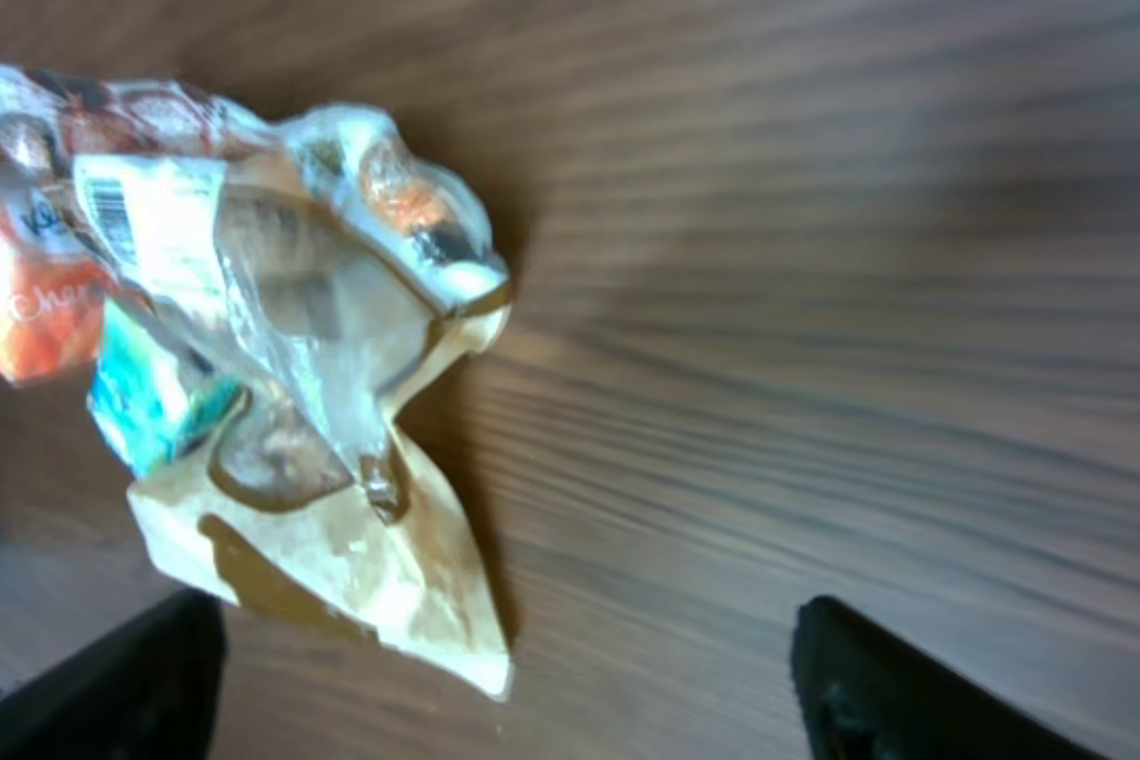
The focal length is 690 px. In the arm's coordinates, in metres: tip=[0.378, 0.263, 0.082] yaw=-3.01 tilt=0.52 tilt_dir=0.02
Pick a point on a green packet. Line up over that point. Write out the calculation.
Green packet: at (161, 397)
Going straight down, the gripper lands at: (709, 404)
Offset right in the image ≈ -0.188 m
Offset up in the image ≈ -0.030 m
Image right, in the arm's axes = (cos(yaw), sin(yaw)) = (cos(-3.01), sin(-3.01)) = (-0.991, -0.131)
Image up, in the arm's axes = (-sin(yaw), cos(yaw)) = (0.131, -0.991)
Move = offset right × image right + offset up × image up = -0.188 × (-0.991, -0.131) + (-0.030) × (0.131, -0.991) = (0.182, 0.054) m
Goal = tip + move = (0.378, 0.263) + (0.182, 0.054) = (0.560, 0.317) m
Distance to move = √(0.182² + 0.054²) = 0.190 m
Lined up before the move (within 0.02 m)? 0.190 ≥ 0.02, so no
